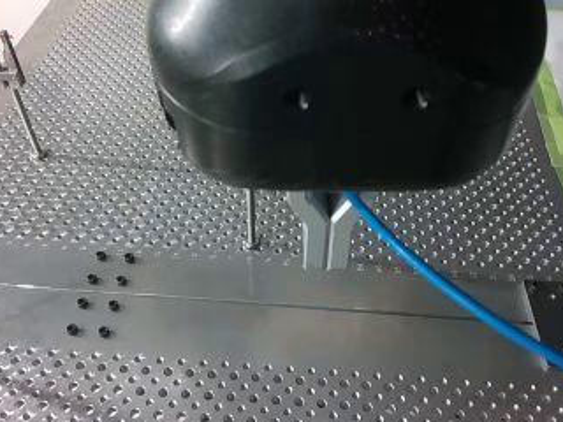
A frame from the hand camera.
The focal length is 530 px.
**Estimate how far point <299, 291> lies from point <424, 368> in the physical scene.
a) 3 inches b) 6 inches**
b) 6 inches

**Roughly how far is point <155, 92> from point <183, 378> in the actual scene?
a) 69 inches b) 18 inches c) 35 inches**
b) 18 inches

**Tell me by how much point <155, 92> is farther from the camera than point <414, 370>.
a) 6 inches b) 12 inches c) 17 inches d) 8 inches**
b) 12 inches

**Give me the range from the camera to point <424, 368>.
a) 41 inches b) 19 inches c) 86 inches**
b) 19 inches

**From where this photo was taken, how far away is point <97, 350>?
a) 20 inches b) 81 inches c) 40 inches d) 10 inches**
a) 20 inches

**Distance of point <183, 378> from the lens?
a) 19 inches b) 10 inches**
a) 19 inches

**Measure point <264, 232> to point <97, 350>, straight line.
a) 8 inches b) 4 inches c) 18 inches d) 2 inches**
a) 8 inches

